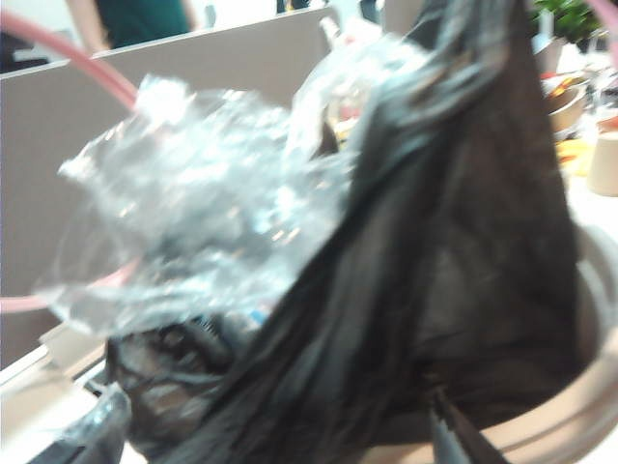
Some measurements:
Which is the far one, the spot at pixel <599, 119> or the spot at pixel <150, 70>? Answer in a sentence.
As for the spot at pixel <599, 119> and the spot at pixel <150, 70>, the farther away is the spot at pixel <599, 119>.
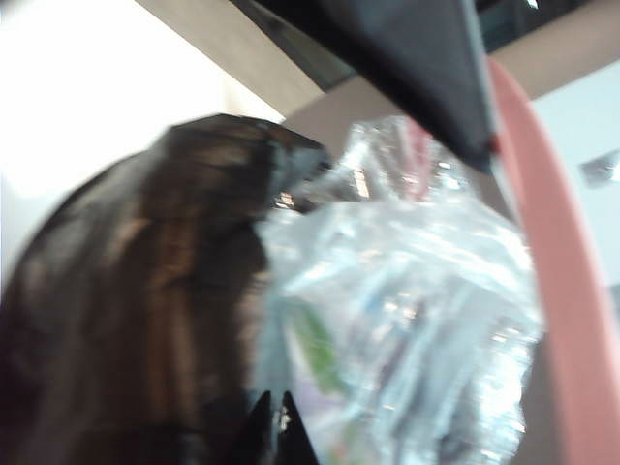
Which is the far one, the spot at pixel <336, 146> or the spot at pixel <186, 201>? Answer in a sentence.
As for the spot at pixel <336, 146> and the spot at pixel <186, 201>, the farther away is the spot at pixel <336, 146>.
